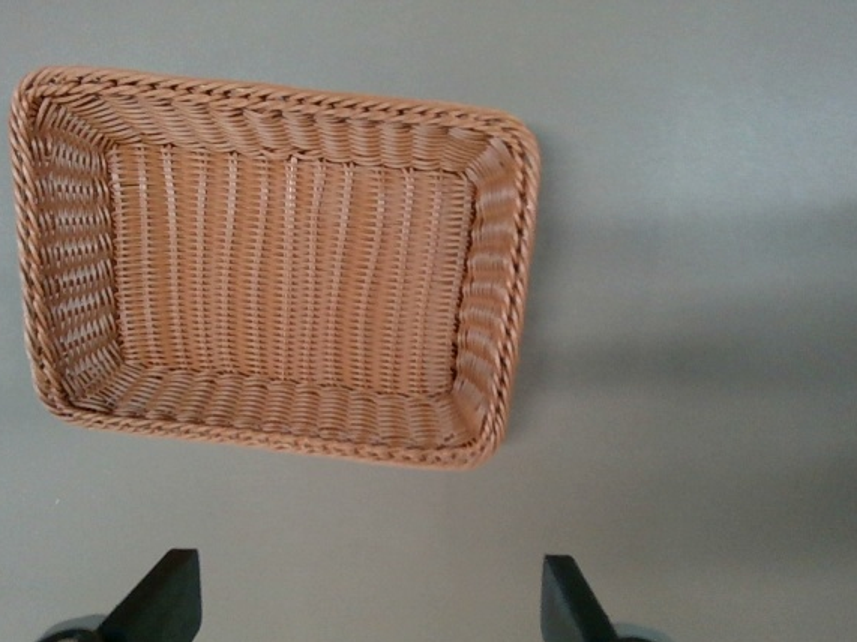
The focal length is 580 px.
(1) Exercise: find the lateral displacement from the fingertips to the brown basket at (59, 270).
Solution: 24.3cm to the left
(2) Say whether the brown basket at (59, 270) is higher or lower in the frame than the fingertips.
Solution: higher
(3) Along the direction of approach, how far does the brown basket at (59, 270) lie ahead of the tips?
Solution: 26.3cm
